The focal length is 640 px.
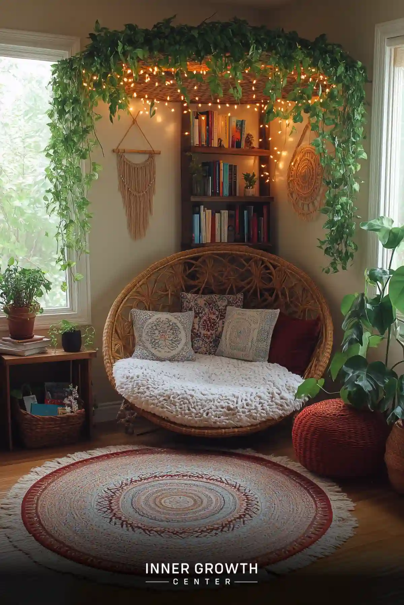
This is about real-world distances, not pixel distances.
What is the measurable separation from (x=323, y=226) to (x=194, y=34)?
54.2 inches

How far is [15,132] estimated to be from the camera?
3.92 m

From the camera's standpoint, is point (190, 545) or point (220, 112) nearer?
point (190, 545)

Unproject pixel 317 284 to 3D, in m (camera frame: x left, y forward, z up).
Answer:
(-0.78, 4.32, 0.12)

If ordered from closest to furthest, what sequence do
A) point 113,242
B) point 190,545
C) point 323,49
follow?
point 190,545
point 323,49
point 113,242

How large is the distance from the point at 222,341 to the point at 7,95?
2033mm

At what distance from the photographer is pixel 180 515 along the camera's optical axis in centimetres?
279

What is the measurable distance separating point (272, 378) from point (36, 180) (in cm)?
190

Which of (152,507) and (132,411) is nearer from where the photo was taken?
(152,507)

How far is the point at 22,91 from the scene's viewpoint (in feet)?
12.8

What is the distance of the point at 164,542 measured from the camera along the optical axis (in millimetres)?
2553

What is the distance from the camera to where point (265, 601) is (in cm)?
220

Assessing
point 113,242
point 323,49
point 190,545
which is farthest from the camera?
point 113,242

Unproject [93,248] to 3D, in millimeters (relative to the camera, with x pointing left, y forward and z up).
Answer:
(715, 4211, 354)

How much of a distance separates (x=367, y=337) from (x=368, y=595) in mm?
1515

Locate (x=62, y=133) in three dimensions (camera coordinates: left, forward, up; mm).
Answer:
(803, 3672, 971)

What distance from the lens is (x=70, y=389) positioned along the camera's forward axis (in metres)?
3.87

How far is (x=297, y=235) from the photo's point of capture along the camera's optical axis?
14.7 ft

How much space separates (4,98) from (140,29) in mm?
1034

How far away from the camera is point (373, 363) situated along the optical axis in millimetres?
3232

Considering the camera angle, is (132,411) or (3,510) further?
(132,411)

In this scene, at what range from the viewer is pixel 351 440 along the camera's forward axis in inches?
122

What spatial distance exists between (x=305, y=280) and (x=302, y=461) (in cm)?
135
